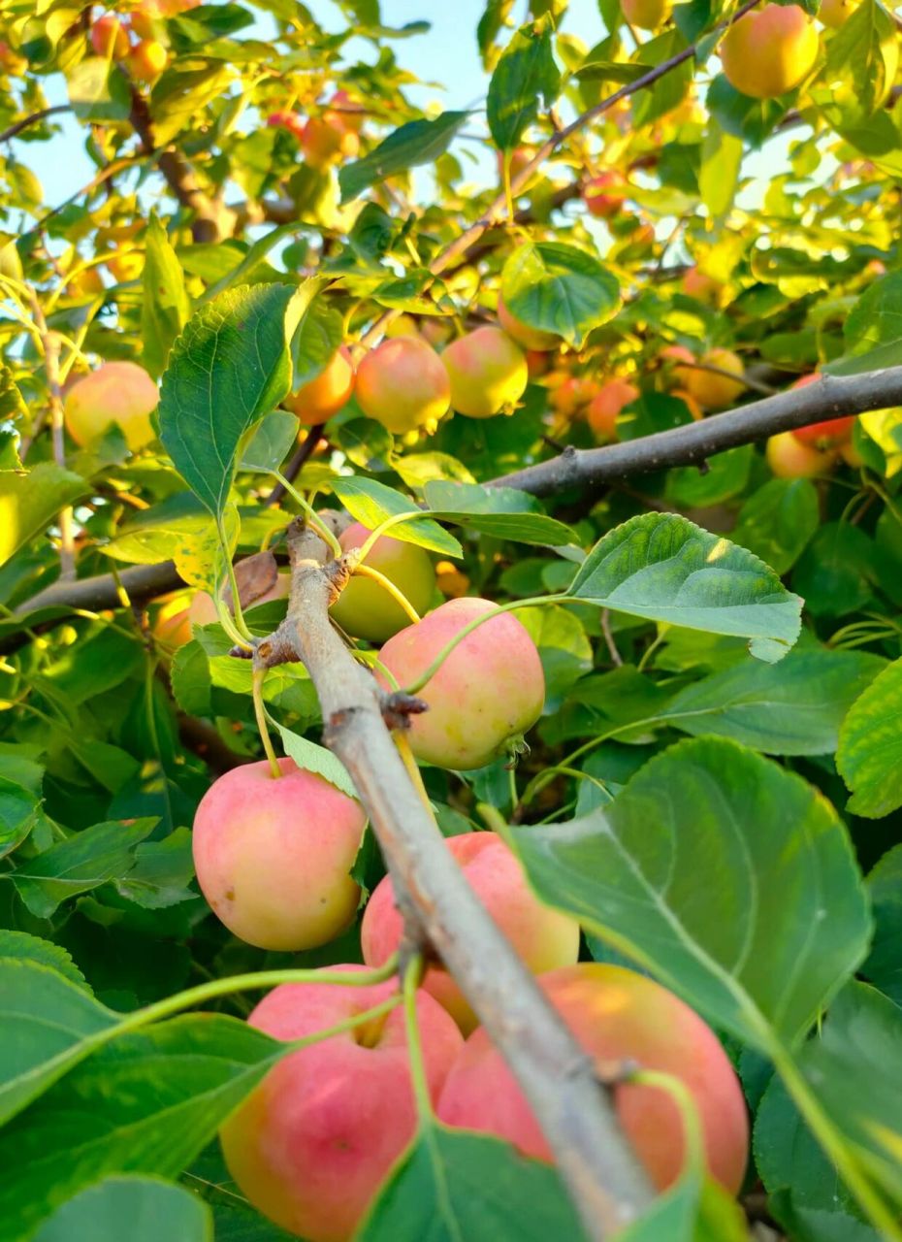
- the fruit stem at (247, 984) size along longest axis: 4 cm.
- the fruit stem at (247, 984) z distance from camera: 21 cm.
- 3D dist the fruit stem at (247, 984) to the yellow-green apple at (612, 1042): 5 cm.
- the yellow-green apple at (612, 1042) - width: 4 cm.
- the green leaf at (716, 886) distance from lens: 21 cm.
